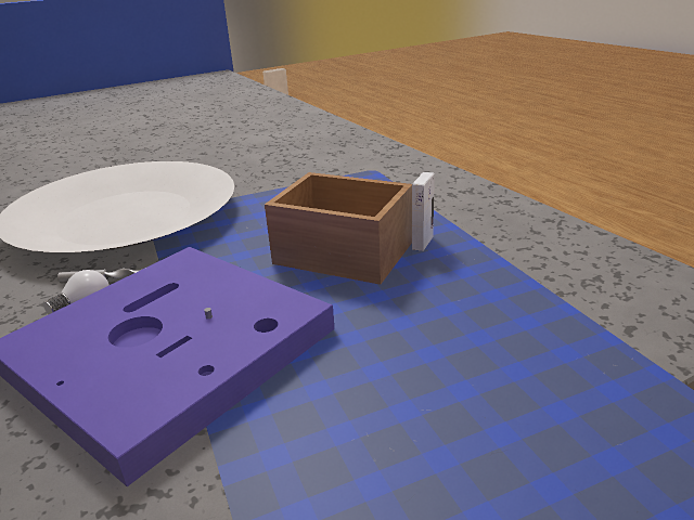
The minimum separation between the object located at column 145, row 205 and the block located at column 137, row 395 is 1.3 inches.
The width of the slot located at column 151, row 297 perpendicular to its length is 0.4 inches.
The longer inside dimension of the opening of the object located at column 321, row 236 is 3.5 inches.
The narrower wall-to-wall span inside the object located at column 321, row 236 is 2.6 inches.
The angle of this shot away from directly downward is 61°.
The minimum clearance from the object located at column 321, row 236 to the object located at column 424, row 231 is 0.2 inches.
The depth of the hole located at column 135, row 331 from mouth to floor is 0.4 inches.
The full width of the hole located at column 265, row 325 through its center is 0.6 inches.
